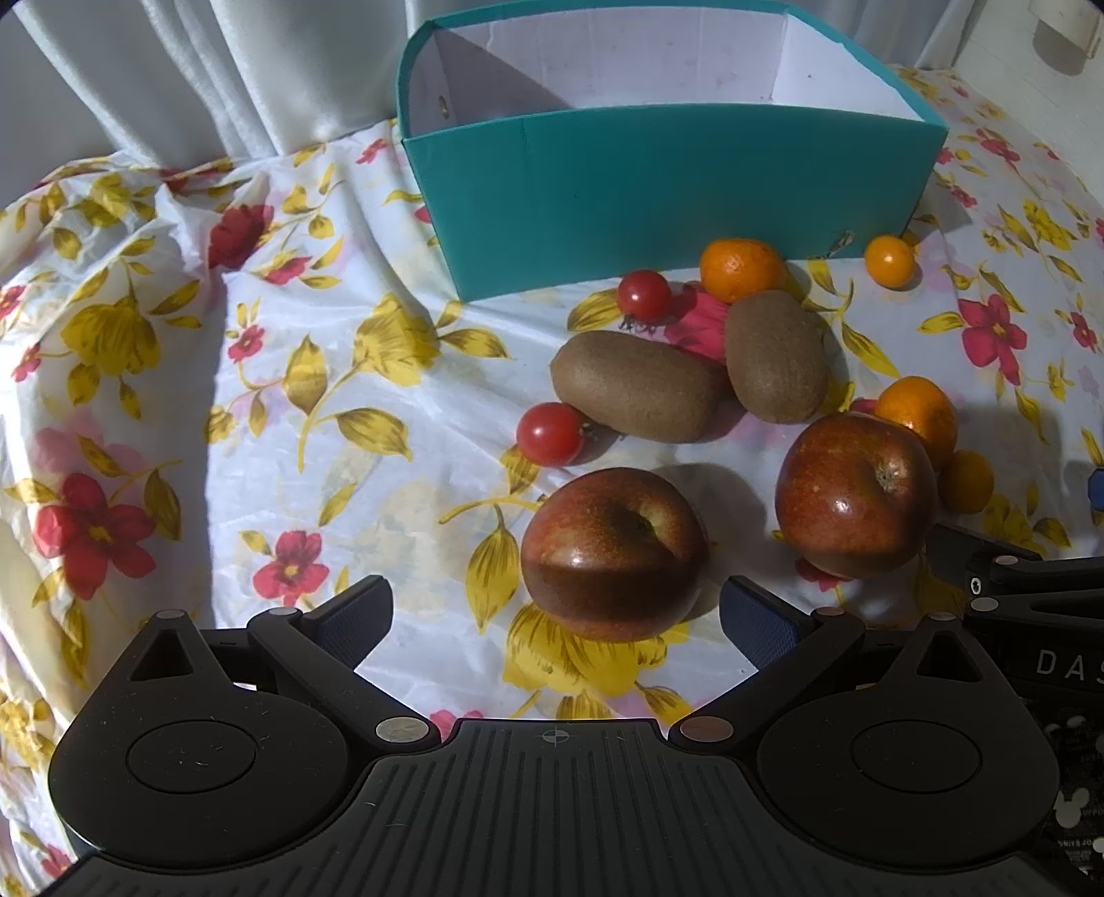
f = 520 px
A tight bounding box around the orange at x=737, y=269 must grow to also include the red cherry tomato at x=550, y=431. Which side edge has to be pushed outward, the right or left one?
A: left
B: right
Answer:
A
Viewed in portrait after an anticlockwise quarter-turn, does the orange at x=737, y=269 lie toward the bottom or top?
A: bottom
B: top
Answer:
B
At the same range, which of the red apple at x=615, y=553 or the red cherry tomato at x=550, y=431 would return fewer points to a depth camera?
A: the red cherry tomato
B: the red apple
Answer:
A
